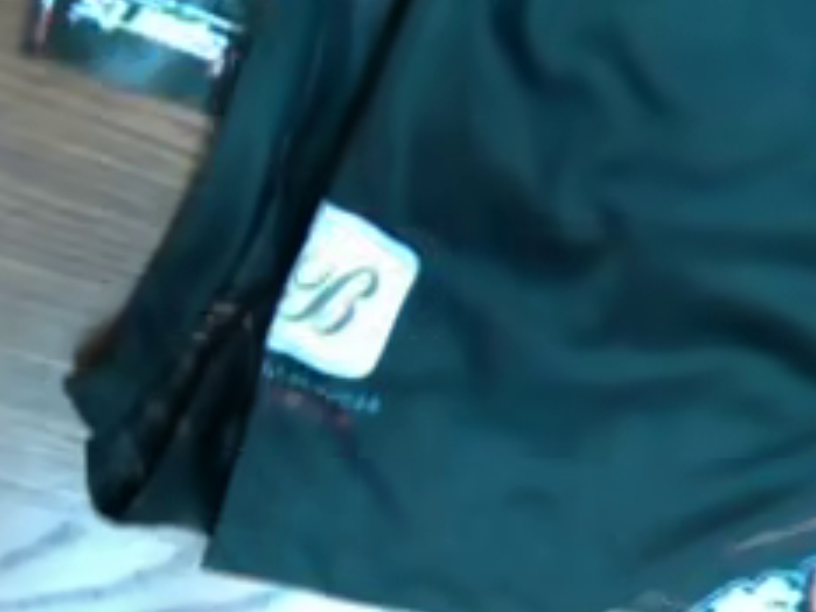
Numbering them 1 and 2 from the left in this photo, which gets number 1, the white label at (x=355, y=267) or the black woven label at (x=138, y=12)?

the black woven label

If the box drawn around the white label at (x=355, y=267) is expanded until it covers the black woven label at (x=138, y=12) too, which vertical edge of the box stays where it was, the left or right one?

right

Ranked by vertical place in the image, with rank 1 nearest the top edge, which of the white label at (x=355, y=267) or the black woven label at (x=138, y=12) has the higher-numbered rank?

the white label

